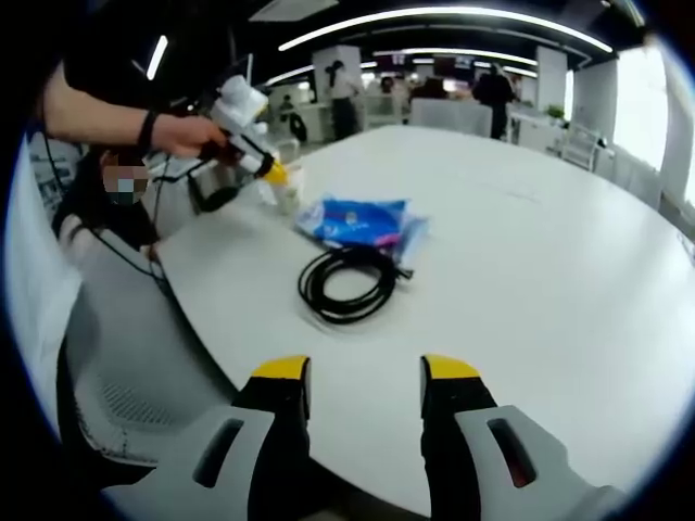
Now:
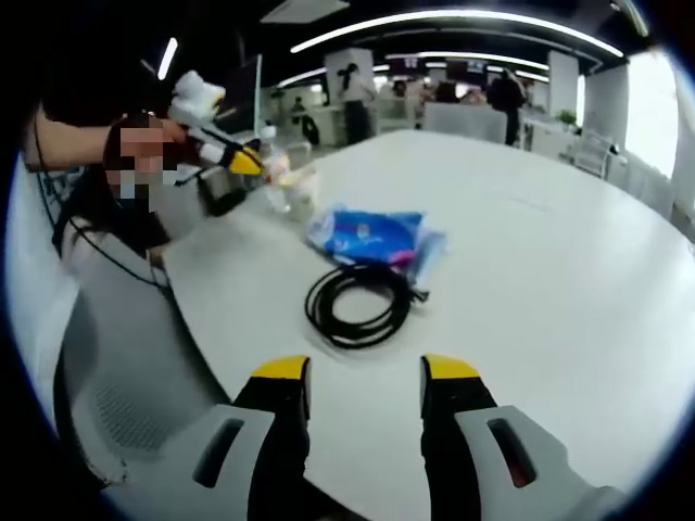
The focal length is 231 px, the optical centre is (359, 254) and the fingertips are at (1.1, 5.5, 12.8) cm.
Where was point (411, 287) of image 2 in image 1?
[396, 266]
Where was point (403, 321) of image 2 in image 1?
[389, 297]
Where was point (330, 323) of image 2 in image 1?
[321, 301]
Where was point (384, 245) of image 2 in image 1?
[371, 230]
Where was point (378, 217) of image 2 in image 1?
[366, 206]
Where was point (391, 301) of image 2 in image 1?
[378, 279]
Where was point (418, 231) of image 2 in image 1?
[402, 216]
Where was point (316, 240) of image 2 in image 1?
[306, 227]
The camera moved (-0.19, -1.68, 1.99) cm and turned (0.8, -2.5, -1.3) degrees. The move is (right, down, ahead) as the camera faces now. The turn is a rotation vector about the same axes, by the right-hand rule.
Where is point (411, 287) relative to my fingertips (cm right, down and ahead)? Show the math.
Same point in image 1: (396, 266)
Lens distortion: small
Corrected for the turn = (396, 266) rotated by (-0.8, 2.5, 1.3) degrees = (406, 270)
Parallax in y = 270 - 287 = -17 px
Pixels from centre = 270 - 254 = 16 px
Depth = (focal length · move down - pixels from centre · move ahead) / parallax = (231 · (-1.68) - 16 · 1.99) / (-17) = (-388.08 - 31.84) / (-17) = -419.92 / (-17) = 24.7 cm
Right of the camera = (x - centre x) · depth / focal length = (411 - 359) · 24.7 / 231 = 5.6 cm
Down from the camera = (y - centre y) · depth / focal length = (287 - 254) · 24.7 / 231 = 3.5 cm
From the fingertips = (right, down, depth) - fingertips = (5.6, 3.5, 24.7) - (1.1, 5.5, 12.8) = (4.5, -2.0, 11.9) cm
Between the fingers? no
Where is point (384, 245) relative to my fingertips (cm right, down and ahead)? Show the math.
Same point in image 1: (371, 230)
Lens distortion: small
Corrected for the turn = (371, 230) rotated by (-0.8, 2.5, 1.3) degrees = (382, 234)
Parallax in y = 234 - 245 = -11 px
Pixels from centre = 234 - 254 = -20 px
Depth = (focal length · move down - pixels from centre · move ahead) / parallax = (231 · (-1.68) - (-20) · 1.99) / (-11) = (-388.08 - (-39.8)) / (-11) = -348.28 / (-11) = 31.7 cm
Right of the camera = (x - centre x) · depth / focal length = (384 - 359) · 31.7 / 231 = 3.4 cm
Down from the camera = (y - centre y) · depth / focal length = (245 - 254) · 31.7 / 231 = -1.2 cm
From the fingertips = (right, down, depth) - fingertips = (3.4, -1.2, 31.7) - (1.1, 5.5, 12.8) = (2.3, -6.7, 18.9) cm
Between the fingers? no
